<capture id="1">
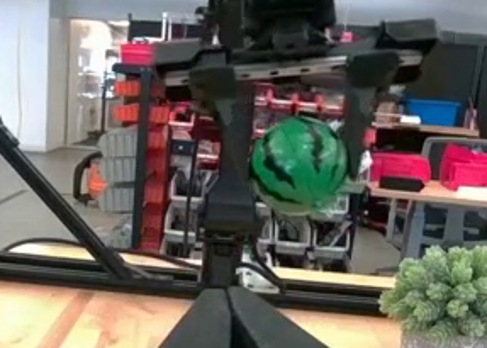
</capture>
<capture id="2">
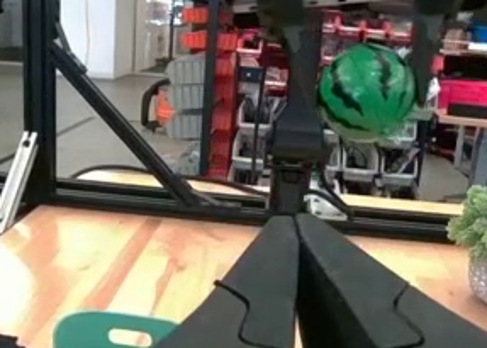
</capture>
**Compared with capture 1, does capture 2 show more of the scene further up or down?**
down

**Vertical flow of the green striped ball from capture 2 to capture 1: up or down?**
down

